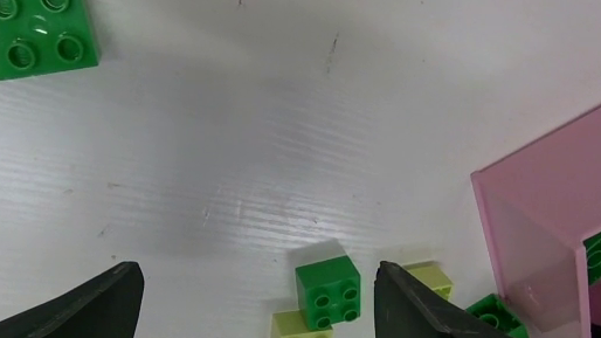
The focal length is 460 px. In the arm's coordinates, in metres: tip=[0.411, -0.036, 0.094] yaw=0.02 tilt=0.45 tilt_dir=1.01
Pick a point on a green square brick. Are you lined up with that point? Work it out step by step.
Green square brick: at (326, 283)
Going straight down, the gripper lands at: (206, 179)
Error right in the image ≈ 0.058 m
Error up in the image ≈ -0.059 m
Image right, in the arm's axes = (cos(yaw), sin(yaw)) = (cos(0.02), sin(0.02)) = (1.000, 0.020)
Image up, in the arm's axes = (-sin(yaw), cos(yaw)) = (-0.020, 1.000)
Move = error right × image right + error up × image up = 0.058 × (1.000, 0.020) + (-0.059) × (-0.020, 1.000) = (0.059, -0.058) m
Goal = tip + move = (0.411, -0.036) + (0.059, -0.058) = (0.470, -0.094) m
Distance to move = √(0.059² + (-0.058)²) = 0.083 m
Lined up (within 0.02 m)? 0.083 ≥ 0.02, so no
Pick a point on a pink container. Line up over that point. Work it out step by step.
Pink container: at (562, 190)
Going straight down, the gripper lands at: (206, 179)
Error right in the image ≈ 0.163 m
Error up in the image ≈ -0.004 m
Image right, in the arm's axes = (cos(yaw), sin(yaw)) = (cos(0.02), sin(0.02)) = (1.000, 0.020)
Image up, in the arm's axes = (-sin(yaw), cos(yaw)) = (-0.020, 1.000)
Move = error right × image right + error up × image up = 0.163 × (1.000, 0.020) + (-0.004) × (-0.020, 1.000) = (0.163, -0.001) m
Goal = tip + move = (0.411, -0.036) + (0.163, -0.001) = (0.574, -0.037) m
Distance to move = √(0.163² + (-0.001)²) = 0.163 m
Lined up before the move (within 0.02 m)? 0.163 ≥ 0.02, so no
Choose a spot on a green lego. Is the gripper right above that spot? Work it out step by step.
Green lego: at (20, 26)
Going straight down, the gripper lands at: (206, 179)
Error right in the image ≈ -0.061 m
Error up in the image ≈ 0.071 m
Image right, in the arm's axes = (cos(yaw), sin(yaw)) = (cos(0.02), sin(0.02)) = (1.000, 0.020)
Image up, in the arm's axes = (-sin(yaw), cos(yaw)) = (-0.020, 1.000)
Move = error right × image right + error up × image up = -0.061 × (1.000, 0.020) + 0.071 × (-0.020, 1.000) = (-0.062, 0.070) m
Goal = tip + move = (0.411, -0.036) + (-0.062, 0.070) = (0.349, 0.034) m
Distance to move = √((-0.062)² + 0.070²) = 0.094 m
Lined up (within 0.02 m)? 0.094 ≥ 0.02, so no
